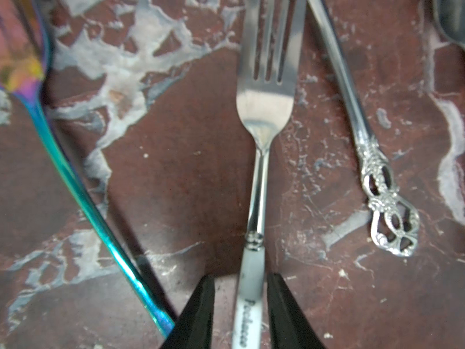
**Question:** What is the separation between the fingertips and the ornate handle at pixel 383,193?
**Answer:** Around 79 mm to the ornate handle at pixel 383,193.

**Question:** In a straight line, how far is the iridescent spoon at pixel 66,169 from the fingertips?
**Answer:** I'd put it at 86 mm.

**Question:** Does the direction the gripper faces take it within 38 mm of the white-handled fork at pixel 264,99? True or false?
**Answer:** False.

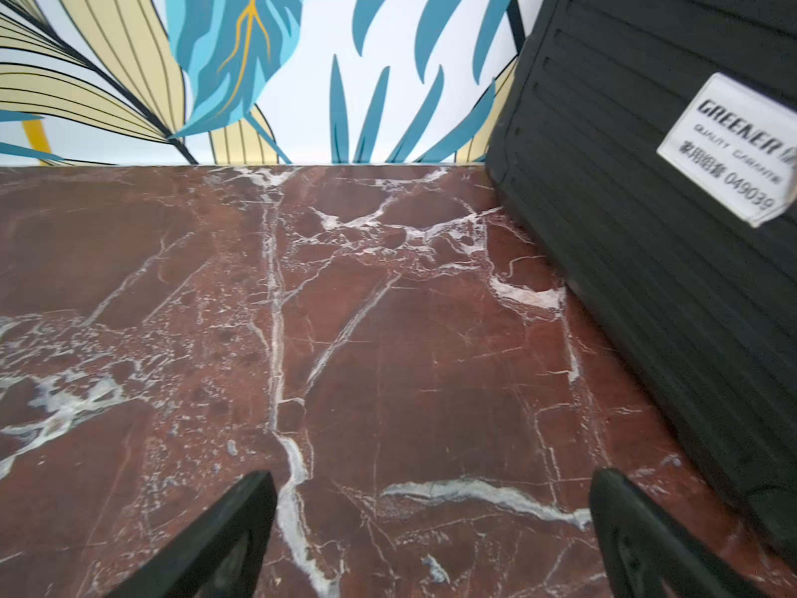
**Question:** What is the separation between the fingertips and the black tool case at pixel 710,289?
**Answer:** Around 176 mm to the black tool case at pixel 710,289.

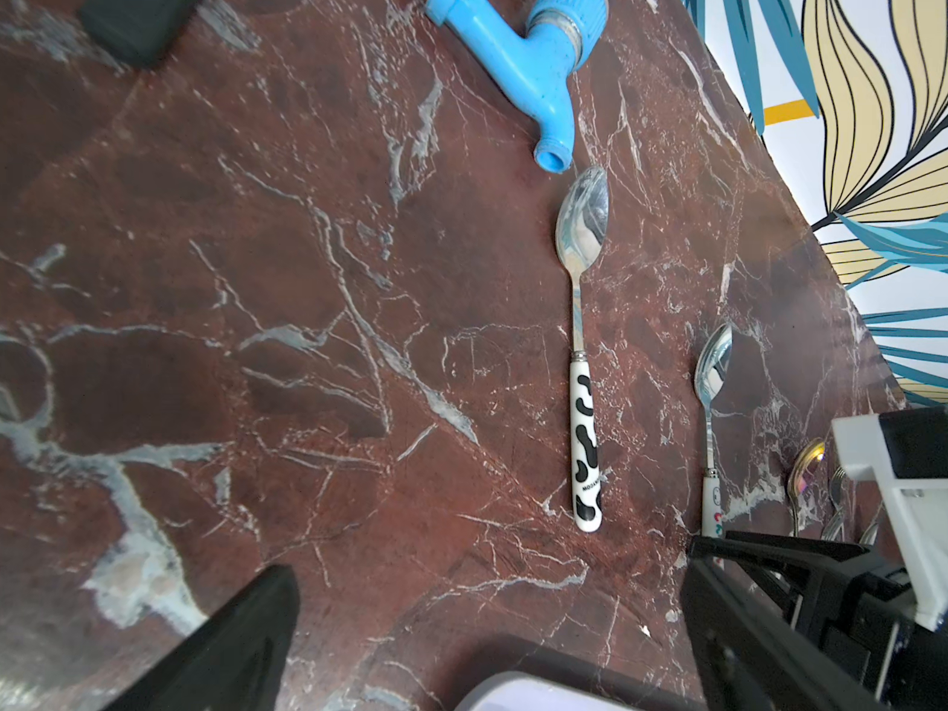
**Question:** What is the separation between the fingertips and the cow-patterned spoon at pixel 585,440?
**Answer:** Around 127 mm to the cow-patterned spoon at pixel 585,440.

